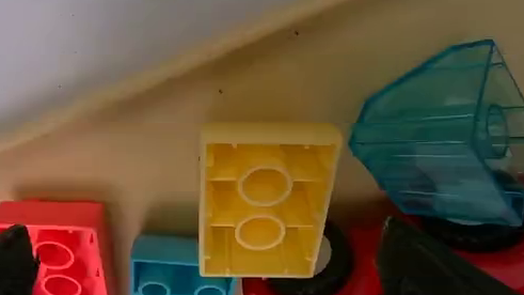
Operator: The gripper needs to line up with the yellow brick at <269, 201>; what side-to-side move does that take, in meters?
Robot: 0.016 m to the right
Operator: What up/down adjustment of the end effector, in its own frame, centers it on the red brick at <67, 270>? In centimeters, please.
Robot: 4.0 cm down
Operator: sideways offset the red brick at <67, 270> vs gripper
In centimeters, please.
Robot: 4.5 cm to the left
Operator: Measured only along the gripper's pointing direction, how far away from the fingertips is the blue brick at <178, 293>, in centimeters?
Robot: roughly 1.8 cm
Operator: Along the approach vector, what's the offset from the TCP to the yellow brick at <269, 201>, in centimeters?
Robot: roughly 1.3 cm
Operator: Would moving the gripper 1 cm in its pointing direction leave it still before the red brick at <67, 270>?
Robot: yes
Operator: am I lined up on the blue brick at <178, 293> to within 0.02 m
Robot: no
